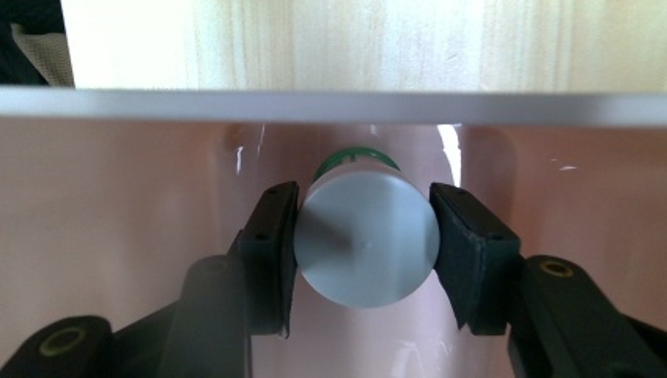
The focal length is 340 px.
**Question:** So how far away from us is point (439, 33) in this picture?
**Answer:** 14.8 centimeters

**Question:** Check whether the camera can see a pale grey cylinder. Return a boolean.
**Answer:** True

